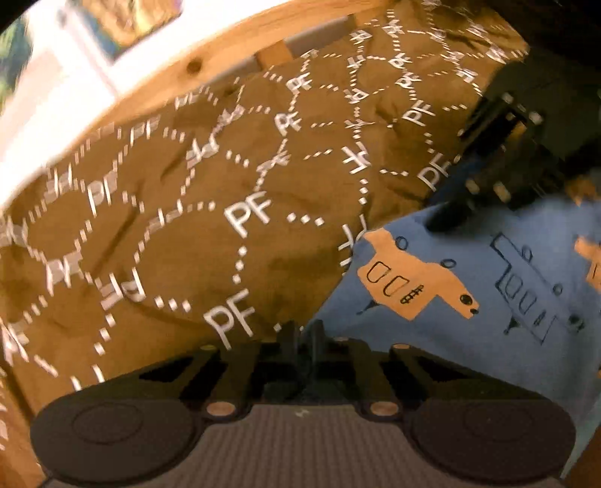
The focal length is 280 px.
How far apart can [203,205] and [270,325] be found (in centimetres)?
10.1

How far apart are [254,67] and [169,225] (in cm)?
26.9

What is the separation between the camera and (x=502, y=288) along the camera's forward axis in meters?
0.139

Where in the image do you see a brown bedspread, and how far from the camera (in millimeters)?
(225, 188), 208 millimeters

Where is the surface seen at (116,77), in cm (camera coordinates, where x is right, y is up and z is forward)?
(-25.9, 25.4, 25.8)

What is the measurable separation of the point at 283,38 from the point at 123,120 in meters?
0.238

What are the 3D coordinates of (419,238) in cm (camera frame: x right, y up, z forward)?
(7.8, 1.5, 17.6)

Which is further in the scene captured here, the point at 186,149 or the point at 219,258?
the point at 186,149

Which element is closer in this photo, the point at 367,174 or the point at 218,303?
the point at 218,303

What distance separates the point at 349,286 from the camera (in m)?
0.174

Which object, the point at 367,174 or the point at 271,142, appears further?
the point at 271,142

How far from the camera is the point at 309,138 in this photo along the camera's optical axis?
253 millimetres

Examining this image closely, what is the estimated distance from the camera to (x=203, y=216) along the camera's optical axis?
0.608 ft

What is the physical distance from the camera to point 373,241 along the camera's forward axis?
0.600 feet

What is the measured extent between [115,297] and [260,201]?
119mm

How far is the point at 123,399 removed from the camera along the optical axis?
0.052m

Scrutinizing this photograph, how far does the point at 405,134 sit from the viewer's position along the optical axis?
225 millimetres

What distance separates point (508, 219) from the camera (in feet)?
0.501
